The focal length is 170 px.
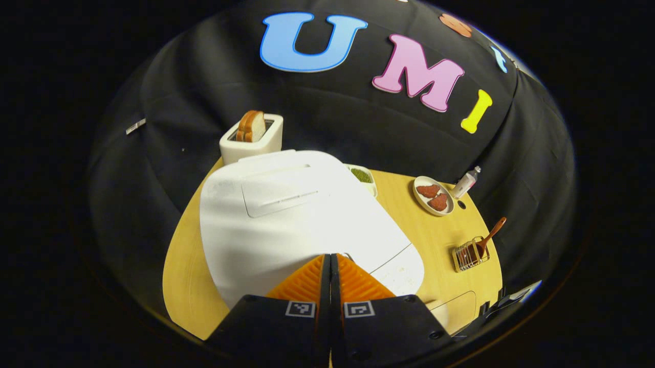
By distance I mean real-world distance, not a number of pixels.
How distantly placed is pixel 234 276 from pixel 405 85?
2.223 ft

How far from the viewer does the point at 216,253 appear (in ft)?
0.418

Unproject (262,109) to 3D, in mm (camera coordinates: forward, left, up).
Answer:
(444, 213, 292)

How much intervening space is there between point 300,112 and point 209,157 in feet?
1.409

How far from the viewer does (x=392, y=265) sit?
0.152 metres

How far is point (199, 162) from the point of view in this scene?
544 mm

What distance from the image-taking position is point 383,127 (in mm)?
547

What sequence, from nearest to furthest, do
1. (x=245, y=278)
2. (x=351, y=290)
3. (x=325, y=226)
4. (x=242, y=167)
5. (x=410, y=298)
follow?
(x=410, y=298)
(x=351, y=290)
(x=245, y=278)
(x=325, y=226)
(x=242, y=167)

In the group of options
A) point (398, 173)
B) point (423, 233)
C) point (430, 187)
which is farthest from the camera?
point (398, 173)

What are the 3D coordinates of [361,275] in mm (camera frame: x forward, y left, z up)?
(104, -25, -74)

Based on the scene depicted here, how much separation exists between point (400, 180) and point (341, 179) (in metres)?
0.451

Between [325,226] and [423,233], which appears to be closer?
[325,226]

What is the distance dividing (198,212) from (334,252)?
1.234 ft

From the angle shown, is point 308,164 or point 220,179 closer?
point 220,179

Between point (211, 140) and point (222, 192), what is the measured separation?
0.480m

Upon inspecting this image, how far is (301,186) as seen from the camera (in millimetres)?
219

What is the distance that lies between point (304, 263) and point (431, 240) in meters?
0.431

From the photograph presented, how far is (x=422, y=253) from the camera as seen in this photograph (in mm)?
352

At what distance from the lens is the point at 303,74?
0.374m

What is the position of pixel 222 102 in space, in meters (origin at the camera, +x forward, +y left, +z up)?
(0.387, 0.349, 0.323)

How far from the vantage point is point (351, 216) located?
0.194 metres

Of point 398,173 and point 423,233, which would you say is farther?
point 398,173

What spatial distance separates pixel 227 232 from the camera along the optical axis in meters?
0.149
